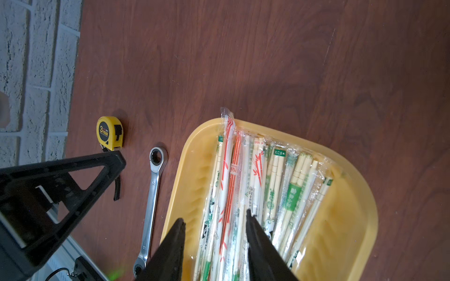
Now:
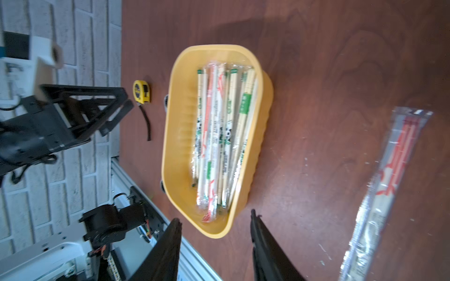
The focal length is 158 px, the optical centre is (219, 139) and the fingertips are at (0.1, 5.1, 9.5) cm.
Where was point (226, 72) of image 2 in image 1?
[264, 149]
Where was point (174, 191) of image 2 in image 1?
out of view
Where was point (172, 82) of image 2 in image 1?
[185, 155]
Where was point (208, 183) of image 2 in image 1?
out of view
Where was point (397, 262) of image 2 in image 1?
out of view
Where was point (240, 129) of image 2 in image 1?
[283, 230]
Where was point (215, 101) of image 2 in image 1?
[249, 187]
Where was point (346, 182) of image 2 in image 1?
out of view
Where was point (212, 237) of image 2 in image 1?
out of view
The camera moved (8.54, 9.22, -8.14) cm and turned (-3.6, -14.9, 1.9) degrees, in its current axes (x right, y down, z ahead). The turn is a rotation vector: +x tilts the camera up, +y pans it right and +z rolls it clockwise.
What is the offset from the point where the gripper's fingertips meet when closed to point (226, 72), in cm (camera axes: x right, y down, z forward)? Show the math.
In image 1: (264, 149)
Lens distortion: small
With the camera's turn undone = (264, 149) rotated by (3.6, 14.9, -1.9) degrees = (313, 137)
Shift in x = 313 - 226 = 87 px
Pixels from centre = 313 - 219 = 94 px
Depth = (focal length × move right - pixels from centre × move ahead) / shift = (158 × 8.54 - 94 × (-8.14)) / 87 = (1349.32 - (-765.16)) / 87 = 2114.48 / 87 = 24.3 cm
Right of the camera ≈ 1.1 cm
Down from the camera ≈ -9.6 cm
From the fingertips = (right, down, depth) - fingertips = (1.1, -9.6, 24.3) - (0.1, 5.1, 9.5) = (1.0, -14.7, 14.8) cm
Between the fingers? no
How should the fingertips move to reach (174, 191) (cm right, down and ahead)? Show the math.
In image 1: out of view, so can't triangulate
Estimated depth ≈ 29.5 cm
Right of the camera ≈ -8.3 cm
Down from the camera ≈ 9.2 cm
From the fingertips = (right, down, depth) - fingertips = (-8.3, 9.2, 29.5) - (0.1, 5.1, 9.5) = (-8.4, 4.1, 20.0) cm
Between the fingers? no
